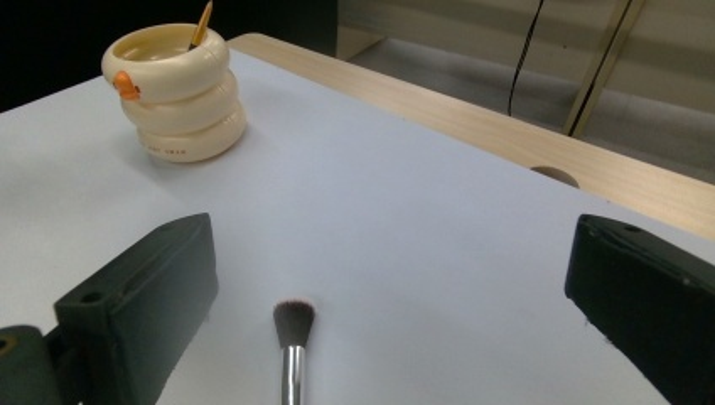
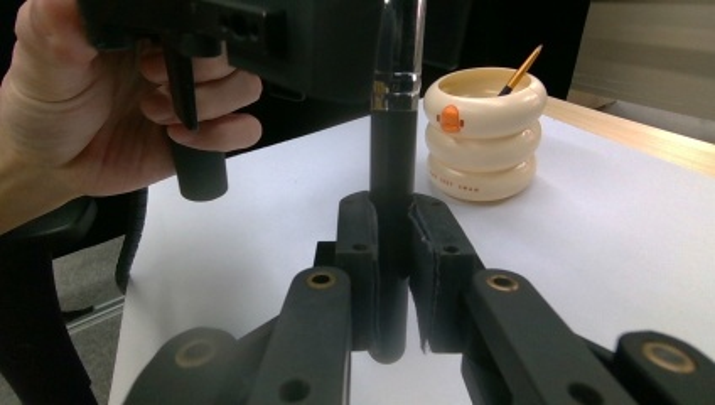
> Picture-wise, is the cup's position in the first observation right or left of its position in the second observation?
left
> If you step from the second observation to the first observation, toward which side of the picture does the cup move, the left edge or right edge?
left edge
